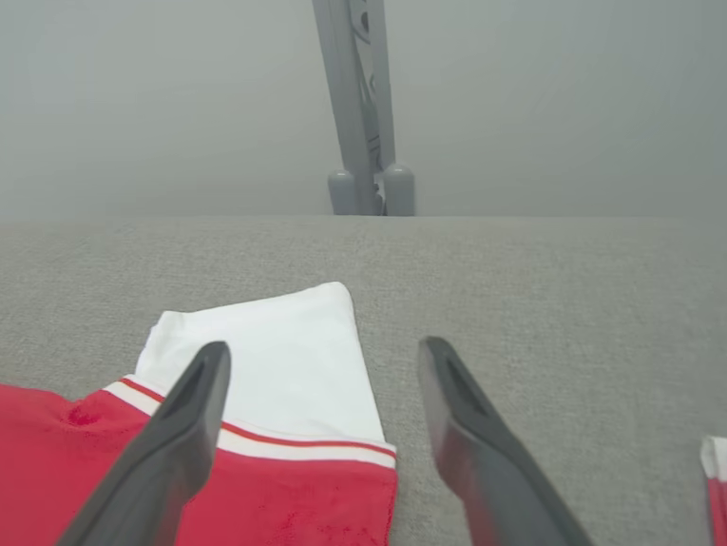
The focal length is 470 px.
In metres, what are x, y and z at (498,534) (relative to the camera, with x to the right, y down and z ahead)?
(0.019, 0.037, 0.066)

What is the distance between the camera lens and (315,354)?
0.795 feet

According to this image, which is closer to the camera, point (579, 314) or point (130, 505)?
point (130, 505)

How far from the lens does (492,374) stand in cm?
23.2

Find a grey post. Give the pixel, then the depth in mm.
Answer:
(356, 74), 535 mm

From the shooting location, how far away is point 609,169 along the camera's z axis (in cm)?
54.9

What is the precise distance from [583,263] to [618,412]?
0.102 meters

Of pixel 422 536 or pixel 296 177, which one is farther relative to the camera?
pixel 296 177

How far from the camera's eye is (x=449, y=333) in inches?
9.96

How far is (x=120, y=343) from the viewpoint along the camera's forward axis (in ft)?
0.892

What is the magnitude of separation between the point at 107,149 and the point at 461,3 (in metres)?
0.504

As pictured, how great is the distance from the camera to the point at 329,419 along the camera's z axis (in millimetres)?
213

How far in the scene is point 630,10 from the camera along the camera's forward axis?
0.447 metres

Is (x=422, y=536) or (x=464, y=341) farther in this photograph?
(x=464, y=341)

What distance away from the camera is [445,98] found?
1.757ft

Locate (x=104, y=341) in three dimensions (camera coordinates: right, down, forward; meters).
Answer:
(-0.162, 0.042, 0.276)

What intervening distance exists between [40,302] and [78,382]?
0.338ft

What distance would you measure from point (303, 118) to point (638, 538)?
52.2 centimetres
